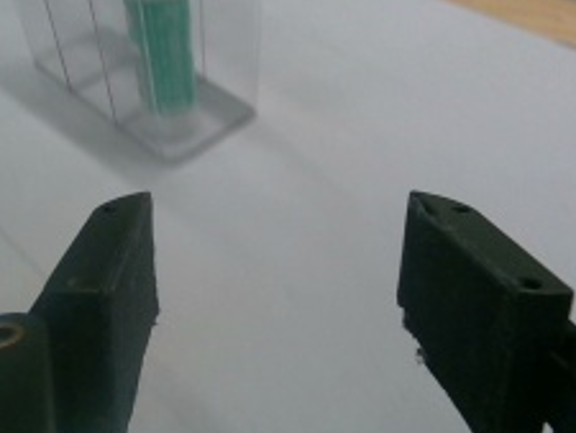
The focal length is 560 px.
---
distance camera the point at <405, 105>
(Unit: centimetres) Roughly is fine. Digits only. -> 29
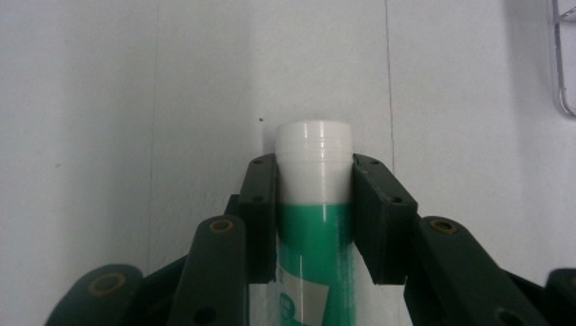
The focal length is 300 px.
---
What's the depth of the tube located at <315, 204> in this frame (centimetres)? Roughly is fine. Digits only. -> 8
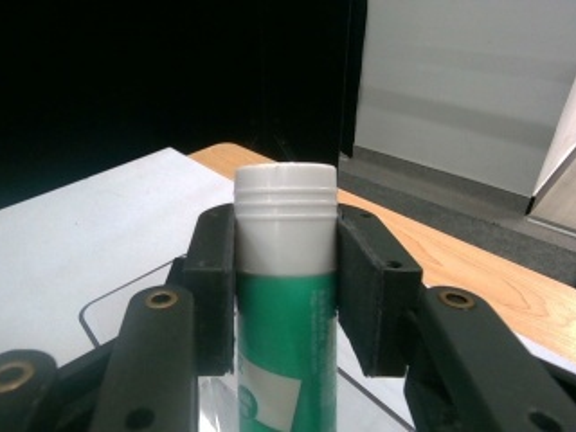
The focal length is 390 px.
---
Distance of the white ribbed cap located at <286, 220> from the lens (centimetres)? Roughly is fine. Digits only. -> 9
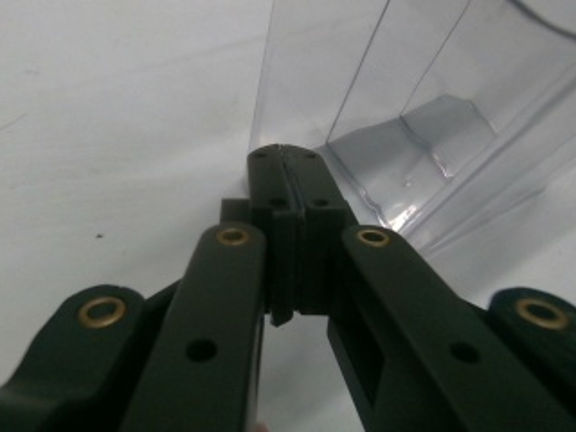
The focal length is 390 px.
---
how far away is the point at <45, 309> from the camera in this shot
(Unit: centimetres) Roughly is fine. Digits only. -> 11
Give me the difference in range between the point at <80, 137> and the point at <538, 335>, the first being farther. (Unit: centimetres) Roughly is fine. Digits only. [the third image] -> 43
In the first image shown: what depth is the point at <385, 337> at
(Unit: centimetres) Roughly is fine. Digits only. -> 20
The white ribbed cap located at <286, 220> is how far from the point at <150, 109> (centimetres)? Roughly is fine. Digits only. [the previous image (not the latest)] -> 84
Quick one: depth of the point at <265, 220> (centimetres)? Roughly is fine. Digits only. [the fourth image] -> 9
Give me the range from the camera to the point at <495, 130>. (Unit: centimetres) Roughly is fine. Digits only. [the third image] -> 147
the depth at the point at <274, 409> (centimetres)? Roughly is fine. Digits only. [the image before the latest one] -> 9
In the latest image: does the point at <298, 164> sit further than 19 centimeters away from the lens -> no
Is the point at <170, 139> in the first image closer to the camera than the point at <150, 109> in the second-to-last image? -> yes
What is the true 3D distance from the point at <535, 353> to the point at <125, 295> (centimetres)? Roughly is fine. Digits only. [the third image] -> 29
